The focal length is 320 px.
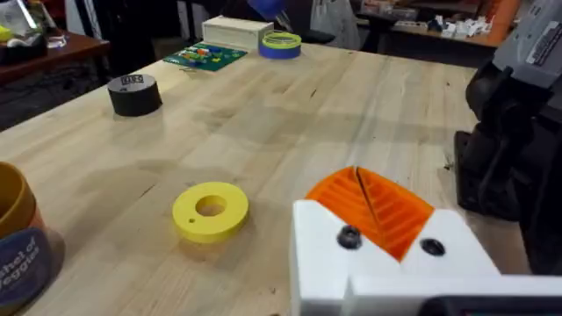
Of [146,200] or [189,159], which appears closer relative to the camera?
[146,200]

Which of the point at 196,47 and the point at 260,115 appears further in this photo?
the point at 196,47

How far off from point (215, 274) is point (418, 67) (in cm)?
77.0

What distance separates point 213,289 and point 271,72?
0.588 m

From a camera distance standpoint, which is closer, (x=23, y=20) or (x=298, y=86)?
(x=298, y=86)

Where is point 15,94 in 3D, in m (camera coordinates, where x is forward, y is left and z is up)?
(2.756, 2.270, 0.577)

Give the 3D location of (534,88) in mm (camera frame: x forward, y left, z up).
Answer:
(359, -287, 82)

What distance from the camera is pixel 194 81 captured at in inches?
28.95

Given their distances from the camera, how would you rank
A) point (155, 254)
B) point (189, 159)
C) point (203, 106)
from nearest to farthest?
1. point (155, 254)
2. point (189, 159)
3. point (203, 106)

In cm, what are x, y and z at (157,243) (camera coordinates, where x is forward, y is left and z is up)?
(35.7, 13.5, -9.2)

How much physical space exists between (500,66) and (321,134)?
0.267 metres

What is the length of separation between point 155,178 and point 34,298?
0.189 m

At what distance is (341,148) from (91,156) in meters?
0.388

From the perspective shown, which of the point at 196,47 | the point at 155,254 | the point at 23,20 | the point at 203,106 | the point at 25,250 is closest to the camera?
the point at 25,250

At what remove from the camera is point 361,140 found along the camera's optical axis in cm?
54.1

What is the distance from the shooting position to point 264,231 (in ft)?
1.227

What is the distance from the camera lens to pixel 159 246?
0.354m

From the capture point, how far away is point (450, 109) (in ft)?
2.120

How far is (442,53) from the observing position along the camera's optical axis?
68.19 inches

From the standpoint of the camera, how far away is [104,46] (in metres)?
1.307

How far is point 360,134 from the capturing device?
0.557 meters

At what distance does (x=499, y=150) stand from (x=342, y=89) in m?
0.369

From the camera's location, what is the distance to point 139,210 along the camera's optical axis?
39.8 centimetres
